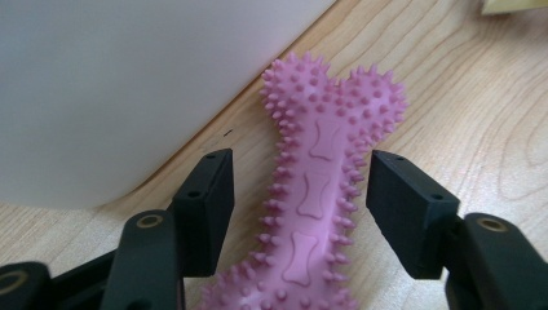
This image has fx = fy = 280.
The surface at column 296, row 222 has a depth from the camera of 8cm.
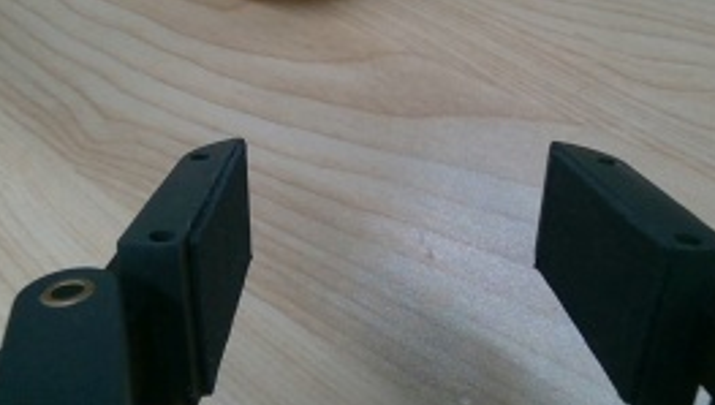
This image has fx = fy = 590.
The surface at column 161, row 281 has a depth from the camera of 7cm.
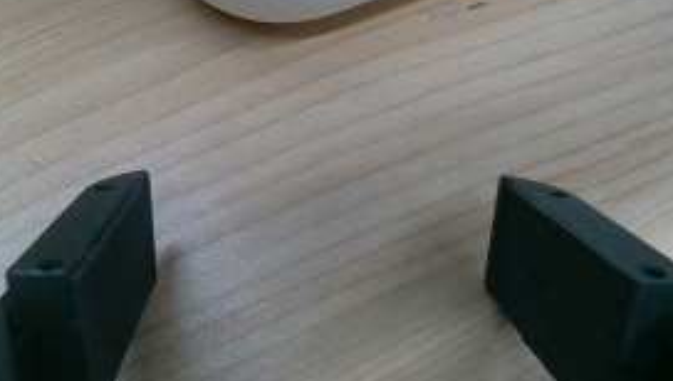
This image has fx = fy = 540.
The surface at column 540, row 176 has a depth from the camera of 13cm.
